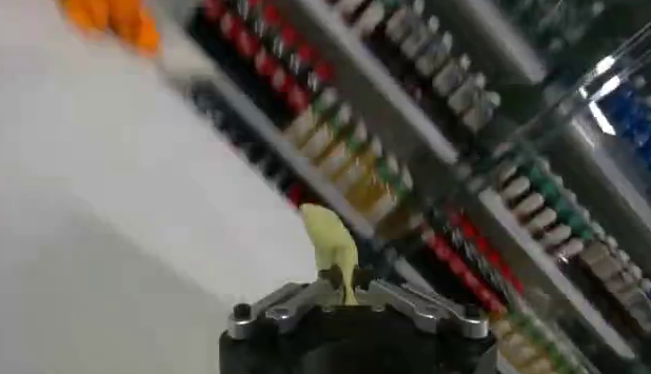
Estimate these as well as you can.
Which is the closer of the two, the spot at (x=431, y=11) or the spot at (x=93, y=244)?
Of the two, the spot at (x=431, y=11) and the spot at (x=93, y=244), the one nearest the camera is the spot at (x=93, y=244).
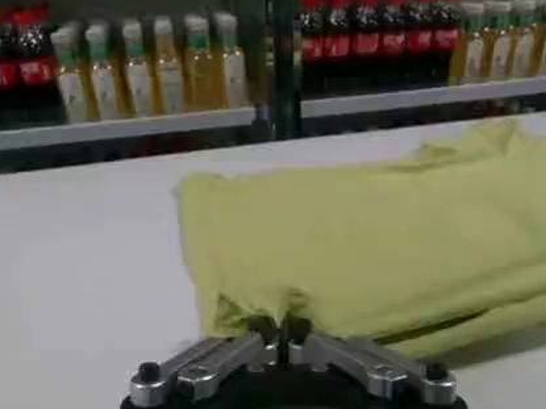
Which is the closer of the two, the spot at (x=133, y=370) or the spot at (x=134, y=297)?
Of the two, the spot at (x=133, y=370) and the spot at (x=134, y=297), the one nearest the camera is the spot at (x=133, y=370).
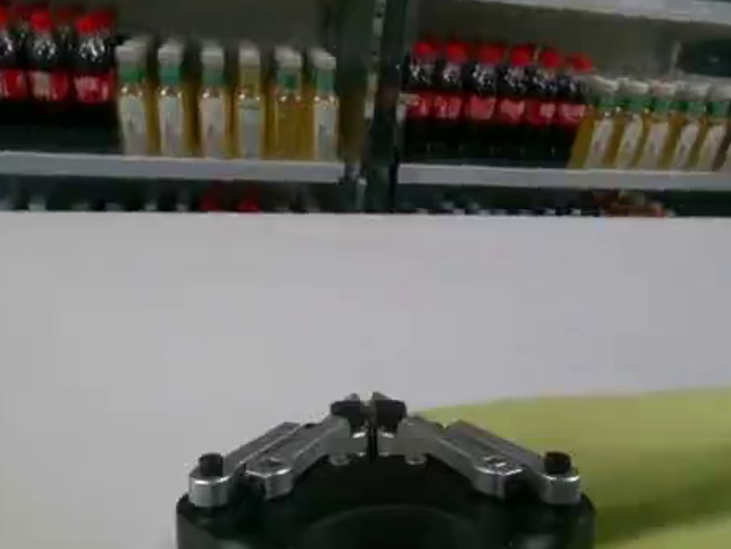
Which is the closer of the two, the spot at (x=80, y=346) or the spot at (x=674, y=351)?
Of the two, the spot at (x=80, y=346) and the spot at (x=674, y=351), the one nearest the camera is the spot at (x=80, y=346).
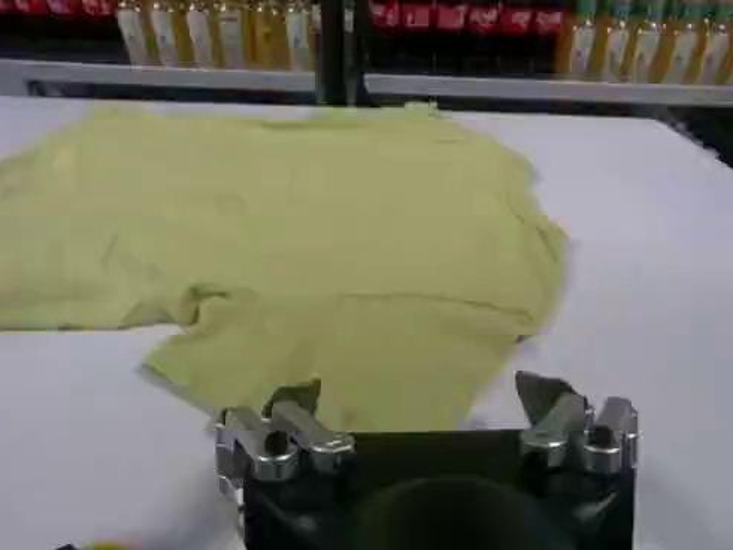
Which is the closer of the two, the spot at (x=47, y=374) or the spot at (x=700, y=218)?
Of the two, the spot at (x=47, y=374) and the spot at (x=700, y=218), the one nearest the camera is the spot at (x=47, y=374).
